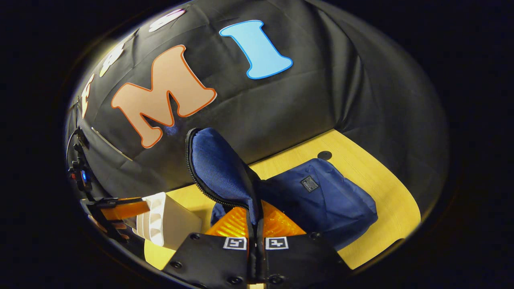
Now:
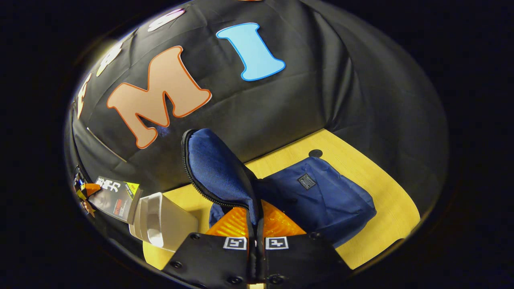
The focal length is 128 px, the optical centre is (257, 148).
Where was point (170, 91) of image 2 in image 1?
[174, 91]
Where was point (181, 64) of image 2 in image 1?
[185, 63]
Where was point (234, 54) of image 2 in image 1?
[239, 52]
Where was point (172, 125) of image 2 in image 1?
[177, 125]
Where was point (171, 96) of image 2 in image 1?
[175, 95]
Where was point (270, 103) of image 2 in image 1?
[277, 102]
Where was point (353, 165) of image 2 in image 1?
[362, 168]
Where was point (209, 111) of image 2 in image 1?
[214, 111]
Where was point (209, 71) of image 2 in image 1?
[213, 69]
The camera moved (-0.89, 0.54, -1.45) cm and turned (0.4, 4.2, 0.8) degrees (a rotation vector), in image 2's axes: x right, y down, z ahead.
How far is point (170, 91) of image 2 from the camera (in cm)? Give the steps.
In image 1: (174, 91)
Lens distortion: too large to triangulate
Estimated depth ~ 28.8 cm
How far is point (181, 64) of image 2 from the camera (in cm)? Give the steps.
In image 1: (185, 63)
Lens distortion: too large to triangulate
Estimated depth ~ 24.9 cm
